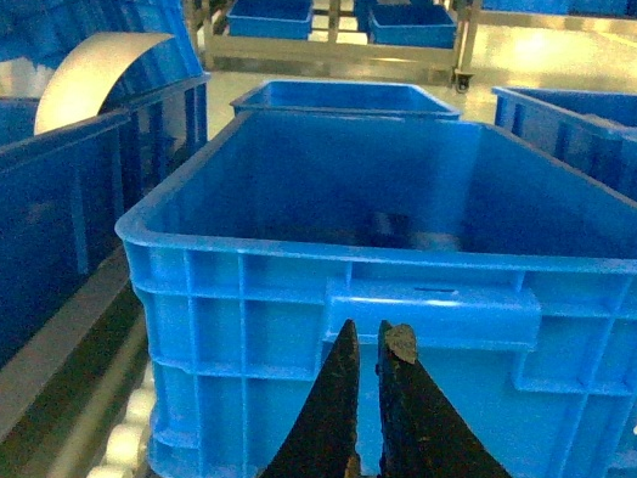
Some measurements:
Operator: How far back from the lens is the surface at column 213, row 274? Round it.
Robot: 24 centimeters.
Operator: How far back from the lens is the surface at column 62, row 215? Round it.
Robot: 47 centimeters.
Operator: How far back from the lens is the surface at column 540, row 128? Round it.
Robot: 82 centimeters.
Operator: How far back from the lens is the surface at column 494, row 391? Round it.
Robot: 27 centimeters.
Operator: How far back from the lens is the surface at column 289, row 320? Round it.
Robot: 25 centimeters.
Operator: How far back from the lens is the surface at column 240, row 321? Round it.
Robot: 25 centimeters.
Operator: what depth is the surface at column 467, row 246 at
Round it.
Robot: 63 centimeters, roughly.
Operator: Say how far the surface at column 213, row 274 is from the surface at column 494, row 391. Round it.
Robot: Looks like 17 centimeters.
